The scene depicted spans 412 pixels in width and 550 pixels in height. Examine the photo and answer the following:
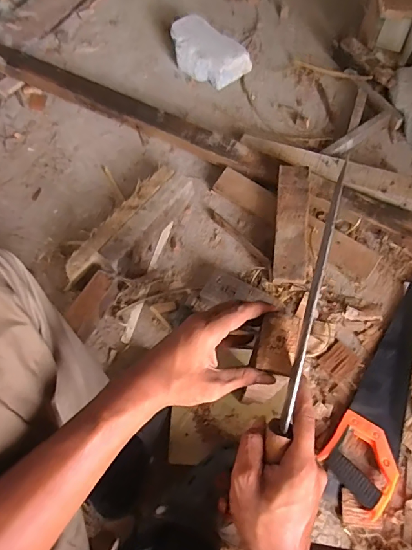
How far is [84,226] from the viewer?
0.912m

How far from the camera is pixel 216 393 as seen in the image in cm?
37.2

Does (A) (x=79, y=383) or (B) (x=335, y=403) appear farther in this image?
(B) (x=335, y=403)

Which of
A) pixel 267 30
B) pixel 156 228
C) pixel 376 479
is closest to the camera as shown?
pixel 376 479

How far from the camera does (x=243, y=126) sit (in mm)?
1000

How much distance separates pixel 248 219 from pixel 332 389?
0.377 metres

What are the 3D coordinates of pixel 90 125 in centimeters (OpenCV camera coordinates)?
(-28.3, -36.7, 100.8)

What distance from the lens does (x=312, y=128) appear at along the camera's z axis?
0.980 metres

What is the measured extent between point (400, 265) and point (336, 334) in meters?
0.201

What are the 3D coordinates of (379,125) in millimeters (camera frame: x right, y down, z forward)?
(400, -343, 947)

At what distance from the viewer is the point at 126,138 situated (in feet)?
3.232

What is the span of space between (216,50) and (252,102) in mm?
147

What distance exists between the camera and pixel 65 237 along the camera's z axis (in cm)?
88.1

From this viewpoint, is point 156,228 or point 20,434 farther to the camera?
point 156,228

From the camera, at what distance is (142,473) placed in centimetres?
67.2

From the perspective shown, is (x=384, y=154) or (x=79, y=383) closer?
(x=79, y=383)

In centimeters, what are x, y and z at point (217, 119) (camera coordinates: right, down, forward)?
(2.8, -37.8, 100.1)

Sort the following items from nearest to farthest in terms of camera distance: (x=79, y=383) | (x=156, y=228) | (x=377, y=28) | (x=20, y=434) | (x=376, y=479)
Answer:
(x=20, y=434)
(x=79, y=383)
(x=376, y=479)
(x=156, y=228)
(x=377, y=28)

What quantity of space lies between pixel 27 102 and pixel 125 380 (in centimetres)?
93.7

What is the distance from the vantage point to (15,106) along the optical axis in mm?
1042

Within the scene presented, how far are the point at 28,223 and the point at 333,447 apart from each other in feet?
2.496

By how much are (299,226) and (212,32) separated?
566mm

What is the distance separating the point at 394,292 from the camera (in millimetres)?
819
